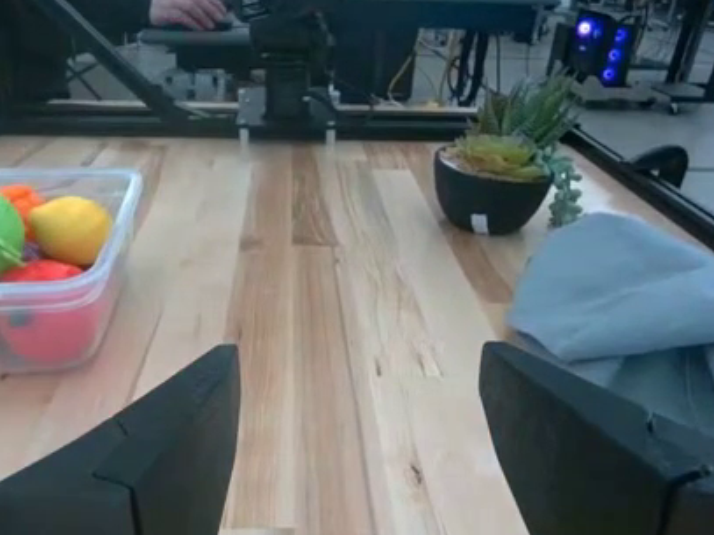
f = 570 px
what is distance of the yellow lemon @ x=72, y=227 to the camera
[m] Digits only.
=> 0.333
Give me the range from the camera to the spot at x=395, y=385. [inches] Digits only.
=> 13.0
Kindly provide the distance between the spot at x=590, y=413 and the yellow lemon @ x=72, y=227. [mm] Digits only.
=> 331
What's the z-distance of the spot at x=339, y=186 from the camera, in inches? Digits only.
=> 23.1
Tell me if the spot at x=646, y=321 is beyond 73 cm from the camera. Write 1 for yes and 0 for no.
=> 0
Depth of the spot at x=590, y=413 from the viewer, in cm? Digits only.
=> 7.6
